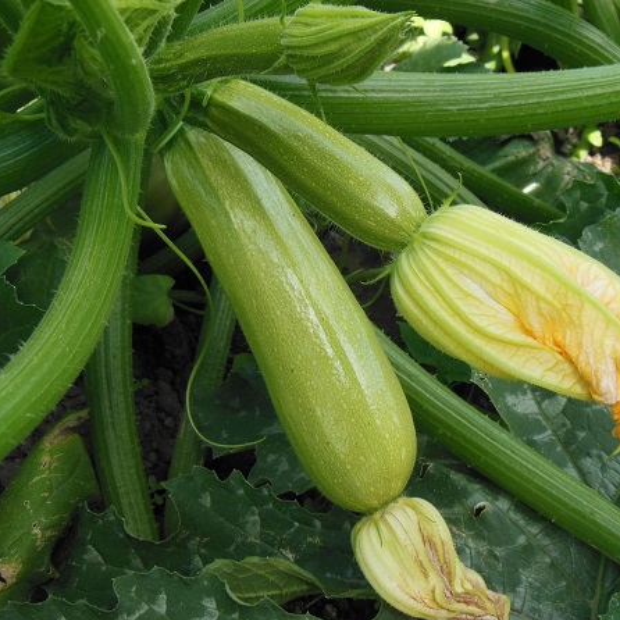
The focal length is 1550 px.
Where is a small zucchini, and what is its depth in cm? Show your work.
Position in the image: (298, 323)
Edges: (186, 128), (389, 501)
Size in the image = √((389 - 186)² + (501 - 128)²) = 425 px
Physical size ≈ 17.3 cm
Distance = focal length × physical size / size in the image = 1550 × 17.3 / 425 = 63.1 cm
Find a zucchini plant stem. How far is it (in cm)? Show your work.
Position in the image: (118, 416)
Edges: (129, 533), (135, 232)
Size in the image = √((135 - 129)² + (533 - 232)²) = 301 px
Physical size ≈ 14.6 cm
Distance = focal length × physical size / size in the image = 1550 × 14.6 / 301 = 75.2 cm
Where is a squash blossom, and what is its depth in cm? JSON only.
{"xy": [528, 312], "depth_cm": 59.6}
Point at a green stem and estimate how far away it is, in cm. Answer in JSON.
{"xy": [592, 513], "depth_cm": 69.0}
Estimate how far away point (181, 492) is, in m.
0.71
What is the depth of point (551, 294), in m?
0.59
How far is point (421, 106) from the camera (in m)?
0.66
